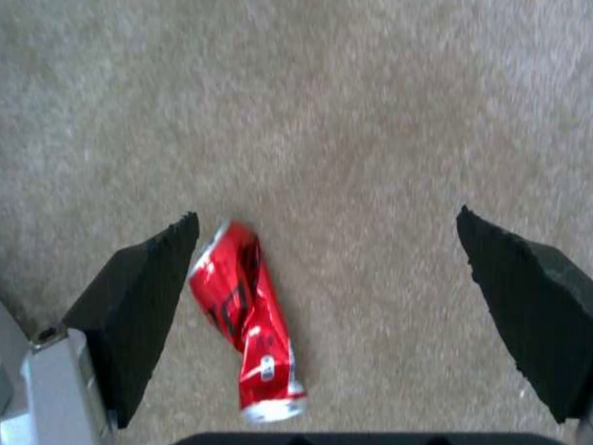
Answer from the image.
point <431, 358> depth value: 258 mm
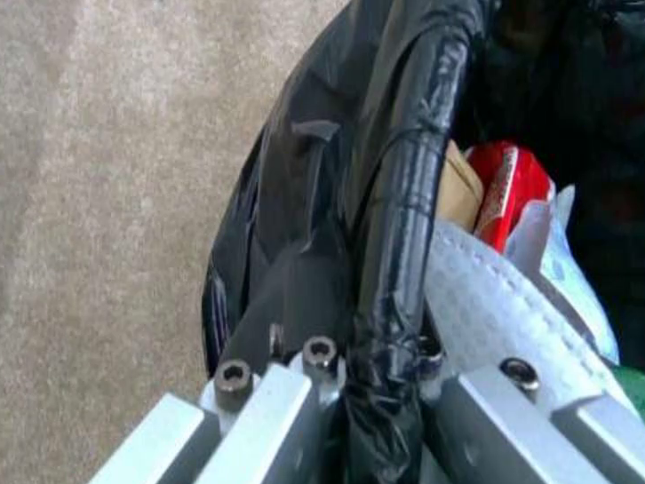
point <150, 234> depth value: 448 mm
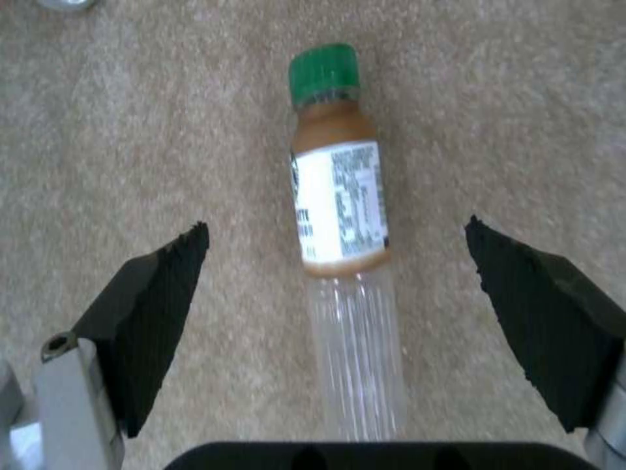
the bottle near <342, 215> depth value: 180 mm
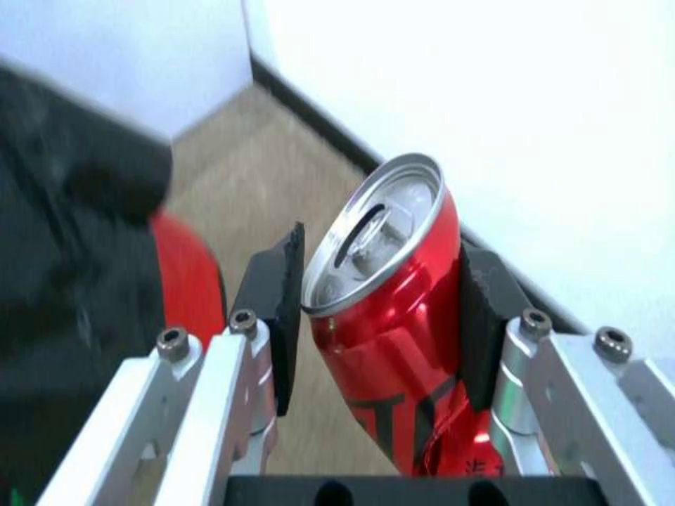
point <340, 36> depth value: 588 mm
